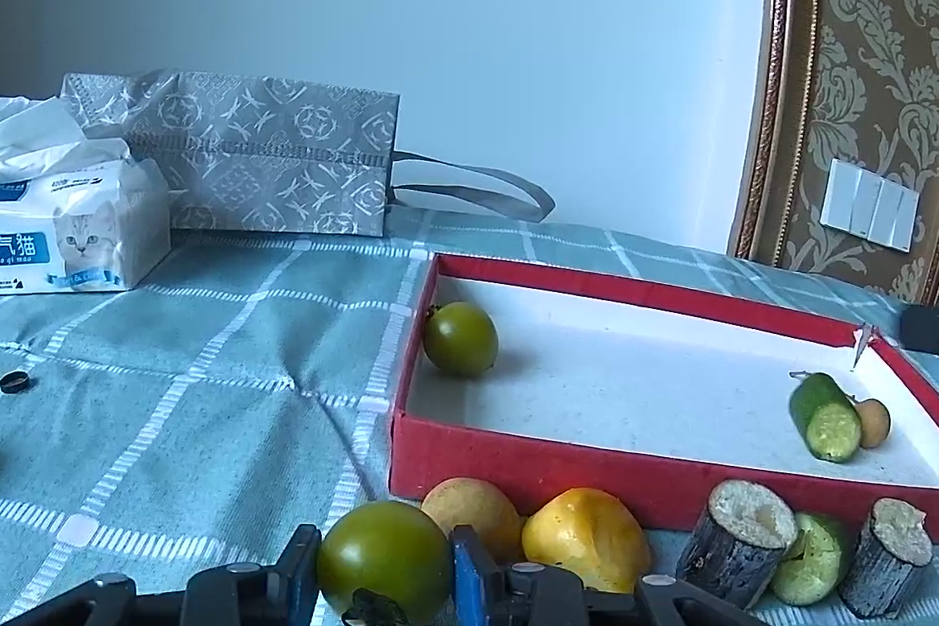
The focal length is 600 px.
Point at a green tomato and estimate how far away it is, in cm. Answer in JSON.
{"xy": [384, 564], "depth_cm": 12.6}
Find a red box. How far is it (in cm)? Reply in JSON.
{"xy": [633, 483], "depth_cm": 18.7}
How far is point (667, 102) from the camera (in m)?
0.626
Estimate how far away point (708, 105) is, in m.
0.617
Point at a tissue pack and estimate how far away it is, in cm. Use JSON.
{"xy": [70, 238], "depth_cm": 33.1}
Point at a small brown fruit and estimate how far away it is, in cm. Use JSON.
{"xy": [875, 423], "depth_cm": 24.5}
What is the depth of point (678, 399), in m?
0.282
